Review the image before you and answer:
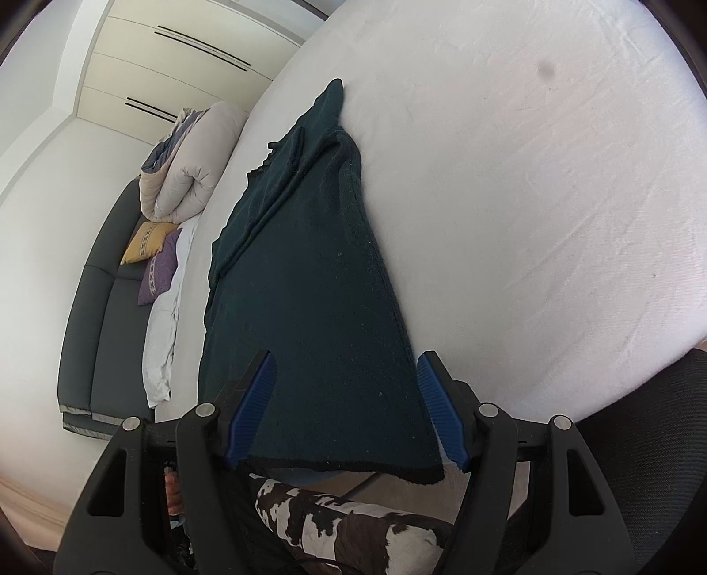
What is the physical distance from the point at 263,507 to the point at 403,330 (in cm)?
46.8

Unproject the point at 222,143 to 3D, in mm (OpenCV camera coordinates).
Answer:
(-808, -868, 1339)

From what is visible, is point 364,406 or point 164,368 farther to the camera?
point 164,368

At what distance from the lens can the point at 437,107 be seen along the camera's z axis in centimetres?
22.3

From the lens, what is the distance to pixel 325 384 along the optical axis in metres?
0.230

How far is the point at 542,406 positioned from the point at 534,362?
2.4cm

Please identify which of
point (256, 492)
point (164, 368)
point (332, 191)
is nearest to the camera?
point (332, 191)

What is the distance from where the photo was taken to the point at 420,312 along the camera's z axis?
0.179 m

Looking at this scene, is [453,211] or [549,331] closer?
[549,331]

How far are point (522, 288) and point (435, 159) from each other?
0.437 ft

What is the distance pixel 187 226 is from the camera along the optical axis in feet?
4.799

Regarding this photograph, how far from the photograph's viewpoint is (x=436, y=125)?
0.216 metres

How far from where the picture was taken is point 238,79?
6.749 feet

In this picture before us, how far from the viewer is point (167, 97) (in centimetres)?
190.7

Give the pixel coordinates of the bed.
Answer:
(530, 176)

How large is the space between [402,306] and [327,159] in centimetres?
23.8

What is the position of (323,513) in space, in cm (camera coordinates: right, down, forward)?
(-4.4, 31.1, 27.4)

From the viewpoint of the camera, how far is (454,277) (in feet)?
0.547
